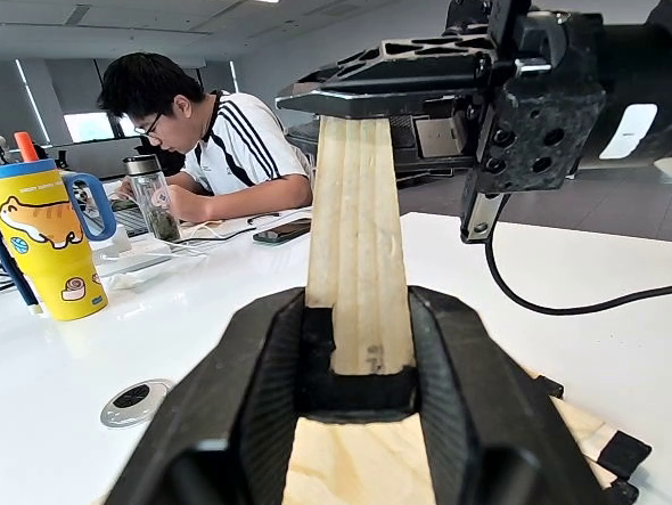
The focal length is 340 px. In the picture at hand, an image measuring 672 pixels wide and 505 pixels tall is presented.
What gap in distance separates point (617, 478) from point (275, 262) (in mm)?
486

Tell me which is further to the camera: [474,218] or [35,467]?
[35,467]

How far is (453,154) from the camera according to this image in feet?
0.496

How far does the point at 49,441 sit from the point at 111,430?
4.9 cm

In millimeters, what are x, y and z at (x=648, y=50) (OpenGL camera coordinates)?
(120, 78, -130)

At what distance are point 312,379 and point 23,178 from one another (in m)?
0.500

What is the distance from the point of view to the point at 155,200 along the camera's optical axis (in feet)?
2.327

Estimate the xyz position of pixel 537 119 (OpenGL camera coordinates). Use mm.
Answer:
(76, 50, -131)

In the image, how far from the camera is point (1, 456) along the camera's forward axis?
267mm

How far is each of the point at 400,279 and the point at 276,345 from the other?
39mm

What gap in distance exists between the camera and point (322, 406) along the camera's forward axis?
7.6 centimetres

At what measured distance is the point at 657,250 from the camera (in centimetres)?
43.5

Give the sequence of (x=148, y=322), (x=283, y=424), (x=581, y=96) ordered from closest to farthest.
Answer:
(x=283, y=424) < (x=581, y=96) < (x=148, y=322)

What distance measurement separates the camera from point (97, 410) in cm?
30.3

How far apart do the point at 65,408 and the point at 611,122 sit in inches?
17.19

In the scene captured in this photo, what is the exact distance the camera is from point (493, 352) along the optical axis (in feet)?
0.202

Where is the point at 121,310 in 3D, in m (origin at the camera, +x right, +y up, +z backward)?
(-0.295, -0.081, -0.486)

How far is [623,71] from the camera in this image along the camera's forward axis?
0.427 feet

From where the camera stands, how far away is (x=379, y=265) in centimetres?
9.5

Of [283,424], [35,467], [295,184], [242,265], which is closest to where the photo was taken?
[283,424]

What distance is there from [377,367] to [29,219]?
510 millimetres

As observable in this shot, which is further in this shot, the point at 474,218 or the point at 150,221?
the point at 150,221
